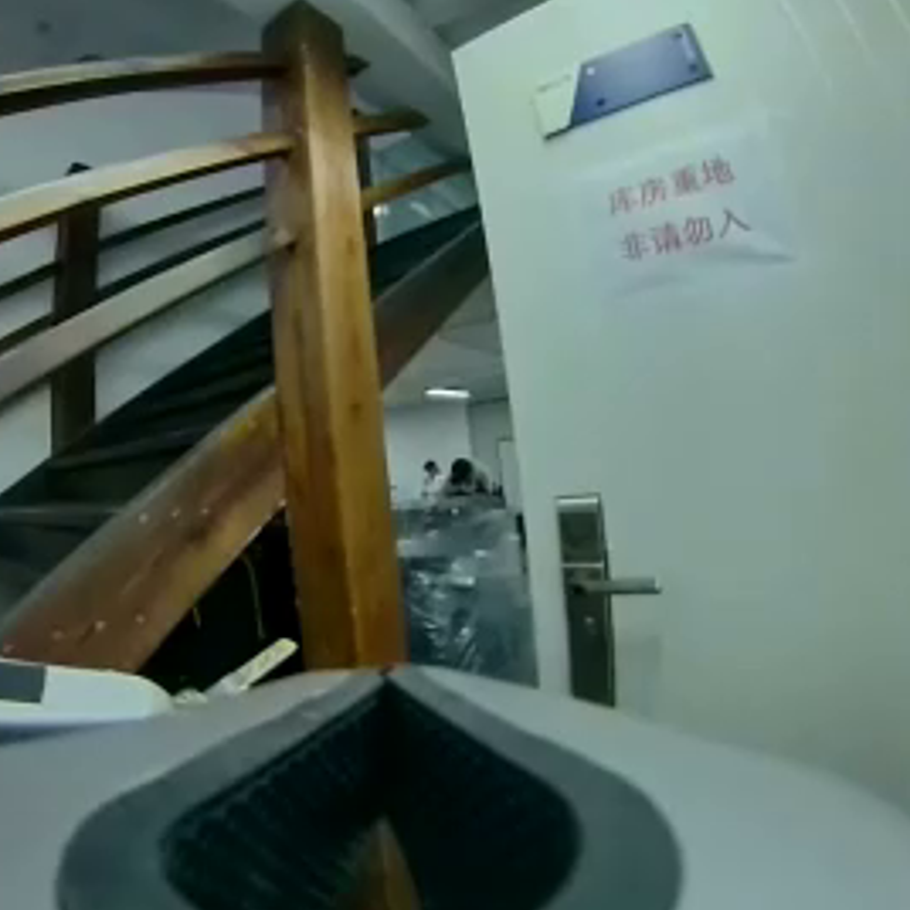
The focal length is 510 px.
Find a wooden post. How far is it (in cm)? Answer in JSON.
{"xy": [320, 280], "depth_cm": 92.3}
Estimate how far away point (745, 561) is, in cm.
57.8
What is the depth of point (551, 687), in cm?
73.3
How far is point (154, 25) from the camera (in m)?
1.427
